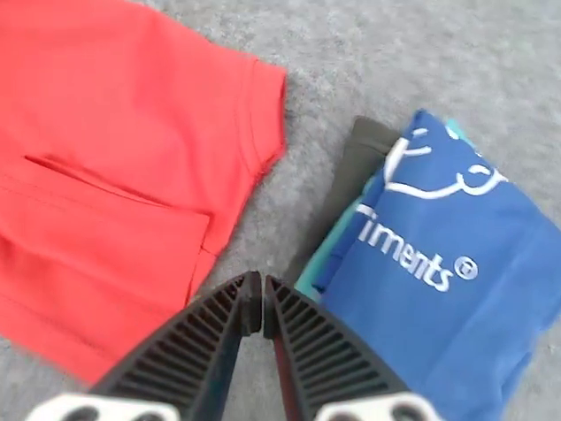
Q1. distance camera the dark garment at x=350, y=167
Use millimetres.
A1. I'd estimate 263 mm.

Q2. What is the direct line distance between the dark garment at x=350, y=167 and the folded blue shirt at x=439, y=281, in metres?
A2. Around 0.090 m, point to point.

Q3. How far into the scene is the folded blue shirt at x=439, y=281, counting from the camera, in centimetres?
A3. Approximately 22.3 cm.

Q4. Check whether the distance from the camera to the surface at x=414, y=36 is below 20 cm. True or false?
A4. false

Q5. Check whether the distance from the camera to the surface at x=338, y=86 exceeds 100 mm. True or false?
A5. true

